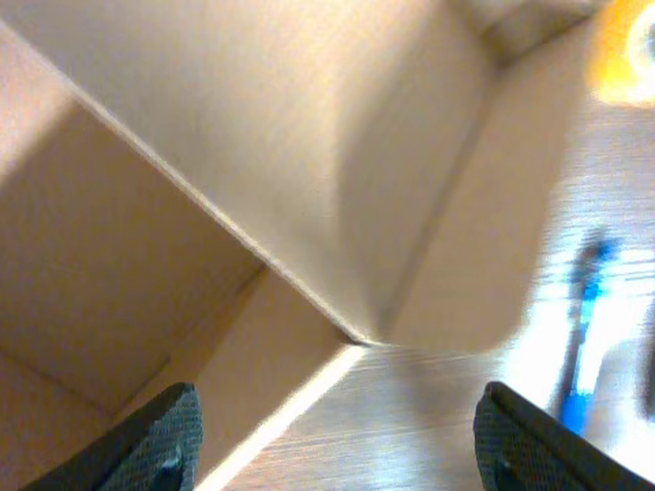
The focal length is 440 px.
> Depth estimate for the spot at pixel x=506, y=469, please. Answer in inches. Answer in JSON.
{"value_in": 3.1}
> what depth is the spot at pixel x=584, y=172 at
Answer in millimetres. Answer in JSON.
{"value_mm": 208}
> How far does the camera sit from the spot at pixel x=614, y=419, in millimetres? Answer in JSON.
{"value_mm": 266}
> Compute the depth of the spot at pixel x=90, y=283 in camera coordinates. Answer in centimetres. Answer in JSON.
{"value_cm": 19.4}
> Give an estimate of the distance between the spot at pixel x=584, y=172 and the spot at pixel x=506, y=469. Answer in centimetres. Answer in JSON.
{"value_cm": 17.6}
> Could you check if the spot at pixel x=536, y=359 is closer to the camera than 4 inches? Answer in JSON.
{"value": false}
